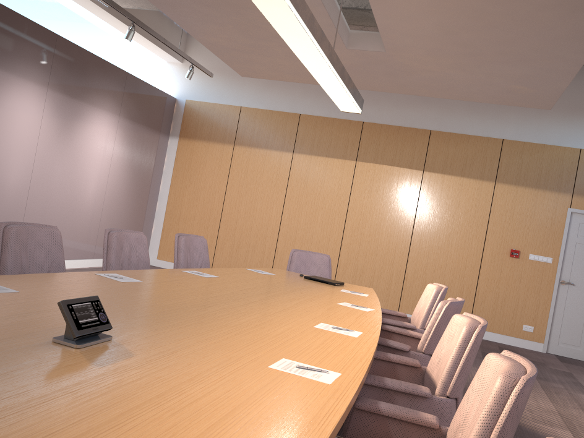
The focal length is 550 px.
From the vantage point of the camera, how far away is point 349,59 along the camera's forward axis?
597cm

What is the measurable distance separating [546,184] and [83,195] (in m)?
6.79

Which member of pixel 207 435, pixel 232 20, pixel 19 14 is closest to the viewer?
pixel 207 435

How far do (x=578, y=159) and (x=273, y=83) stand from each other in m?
4.94

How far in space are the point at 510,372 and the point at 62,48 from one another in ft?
23.0

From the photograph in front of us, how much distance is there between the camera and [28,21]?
6455 millimetres

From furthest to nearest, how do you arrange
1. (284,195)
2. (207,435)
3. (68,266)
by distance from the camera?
(284,195)
(68,266)
(207,435)

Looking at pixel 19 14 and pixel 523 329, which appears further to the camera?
pixel 523 329

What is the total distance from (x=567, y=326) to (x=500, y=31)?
5223 millimetres

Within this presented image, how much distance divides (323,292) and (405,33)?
244cm

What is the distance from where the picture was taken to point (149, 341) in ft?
6.57

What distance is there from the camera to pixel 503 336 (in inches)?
322

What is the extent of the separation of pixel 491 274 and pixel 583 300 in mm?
1314

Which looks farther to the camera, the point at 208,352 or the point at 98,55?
the point at 98,55

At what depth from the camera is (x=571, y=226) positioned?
26.4ft

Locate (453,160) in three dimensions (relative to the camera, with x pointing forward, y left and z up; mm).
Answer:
(8503, -2515, 909)

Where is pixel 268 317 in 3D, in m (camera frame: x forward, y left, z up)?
(2.87, 0.12, -0.51)

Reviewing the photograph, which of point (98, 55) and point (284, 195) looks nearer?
point (98, 55)

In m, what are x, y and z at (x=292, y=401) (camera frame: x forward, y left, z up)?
(1.62, 0.00, -0.54)

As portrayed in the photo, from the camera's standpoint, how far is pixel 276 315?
2963 mm

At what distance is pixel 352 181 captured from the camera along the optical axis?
8.93 metres

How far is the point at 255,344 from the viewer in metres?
2.23

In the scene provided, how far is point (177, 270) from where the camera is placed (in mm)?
4067
